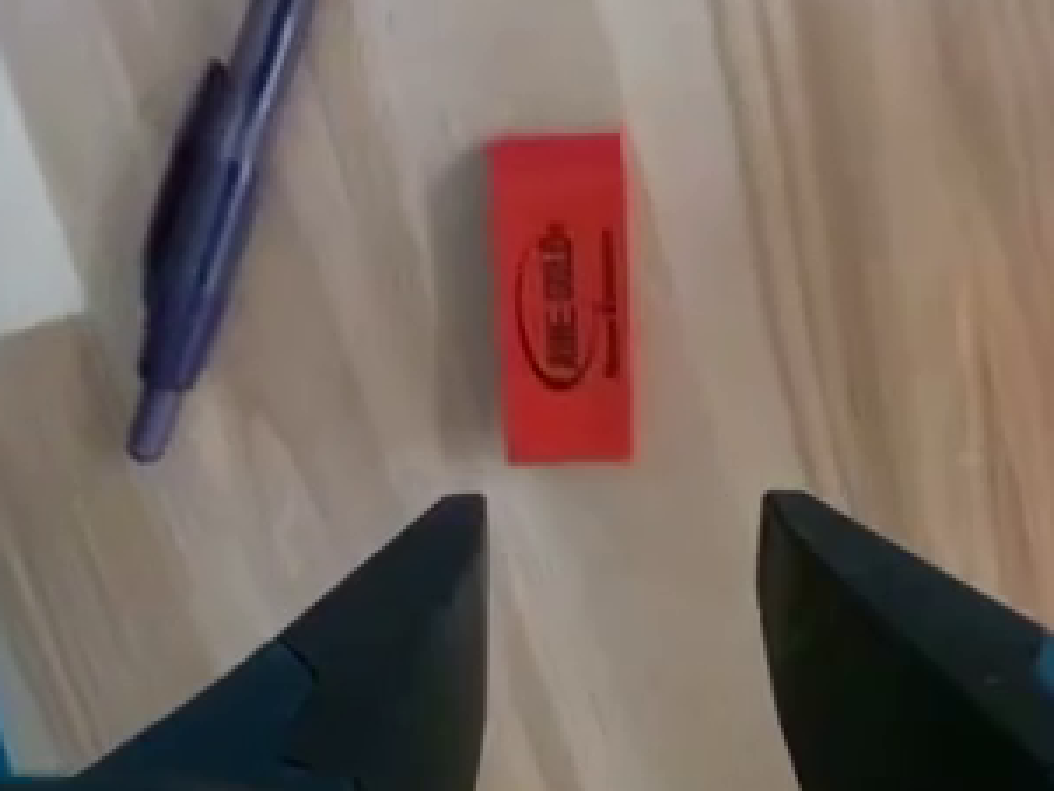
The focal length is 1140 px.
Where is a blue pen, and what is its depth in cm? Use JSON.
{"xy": [208, 197], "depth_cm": 16.7}
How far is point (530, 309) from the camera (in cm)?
17.2
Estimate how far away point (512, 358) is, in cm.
17.2
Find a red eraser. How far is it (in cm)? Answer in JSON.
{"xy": [558, 173], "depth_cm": 17.0}
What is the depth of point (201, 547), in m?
0.183
